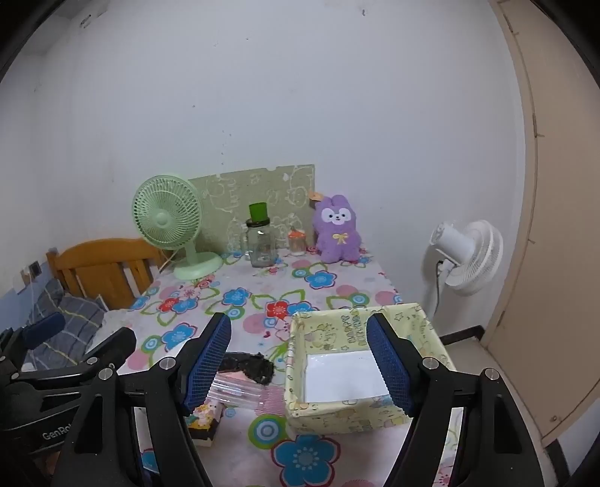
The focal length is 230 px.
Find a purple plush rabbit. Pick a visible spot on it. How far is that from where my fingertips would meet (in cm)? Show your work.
Where the fingertips would meet: pixel (300, 320), depth ≈ 12.9 cm
Purple plush rabbit: pixel (334, 220), depth ≈ 67.5 cm
Forward = object depth - fingertip depth = 67.5 - 12.9 = 54.6 cm
Right of the fingertips ≈ 10.6 cm
Down from the fingertips ≈ -14.3 cm
Total distance = √(forward² + right² + down²) = √(54.6² + 10.6² + (-14.3)²) = 57.4 cm
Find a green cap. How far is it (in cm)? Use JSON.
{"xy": [257, 208], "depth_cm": 62.6}
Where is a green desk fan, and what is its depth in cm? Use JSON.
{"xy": [165, 206], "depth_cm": 51.2}
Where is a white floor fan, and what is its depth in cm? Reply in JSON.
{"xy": [471, 252], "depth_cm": 62.1}
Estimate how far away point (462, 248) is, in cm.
63.2
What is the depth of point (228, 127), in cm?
63.8
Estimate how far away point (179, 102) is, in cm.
58.0
